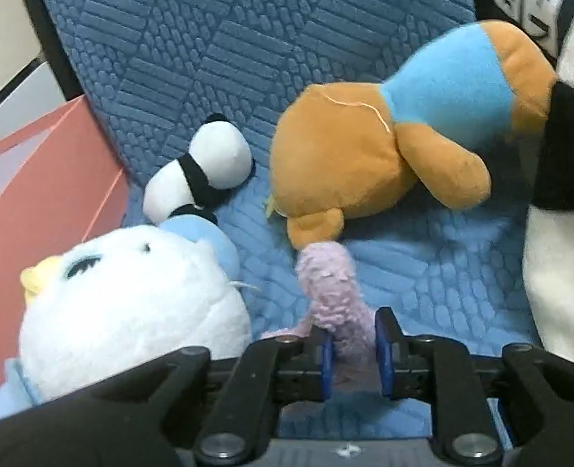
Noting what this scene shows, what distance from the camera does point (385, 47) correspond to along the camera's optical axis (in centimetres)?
28.6

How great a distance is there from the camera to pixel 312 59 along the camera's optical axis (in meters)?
0.30

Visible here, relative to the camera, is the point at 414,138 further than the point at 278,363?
Yes

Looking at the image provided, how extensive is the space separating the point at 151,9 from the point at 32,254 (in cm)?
20.9

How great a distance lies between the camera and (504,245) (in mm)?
228

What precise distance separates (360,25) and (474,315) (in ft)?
0.69

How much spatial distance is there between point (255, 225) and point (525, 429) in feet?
0.89

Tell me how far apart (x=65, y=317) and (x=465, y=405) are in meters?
0.14

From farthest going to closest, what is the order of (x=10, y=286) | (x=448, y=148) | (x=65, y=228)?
(x=65, y=228)
(x=10, y=286)
(x=448, y=148)

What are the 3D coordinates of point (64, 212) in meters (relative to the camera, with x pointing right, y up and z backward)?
(-0.189, 0.017, -0.329)

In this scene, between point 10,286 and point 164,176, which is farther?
point 164,176

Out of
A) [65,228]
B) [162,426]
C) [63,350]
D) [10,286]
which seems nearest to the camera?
[162,426]

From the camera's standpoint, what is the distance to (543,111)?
188mm

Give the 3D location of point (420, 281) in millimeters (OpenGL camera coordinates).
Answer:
(76, -28, -237)

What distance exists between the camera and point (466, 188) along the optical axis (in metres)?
0.20

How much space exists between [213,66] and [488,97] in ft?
0.70

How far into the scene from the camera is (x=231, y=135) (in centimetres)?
33.2

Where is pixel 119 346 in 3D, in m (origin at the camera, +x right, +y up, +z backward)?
(-0.062, -0.040, -0.145)

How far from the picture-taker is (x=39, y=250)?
29.6 centimetres

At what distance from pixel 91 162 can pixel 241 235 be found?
0.547ft

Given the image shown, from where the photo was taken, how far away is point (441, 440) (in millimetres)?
58

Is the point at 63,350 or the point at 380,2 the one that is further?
the point at 380,2

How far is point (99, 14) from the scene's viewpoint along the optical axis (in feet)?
1.00
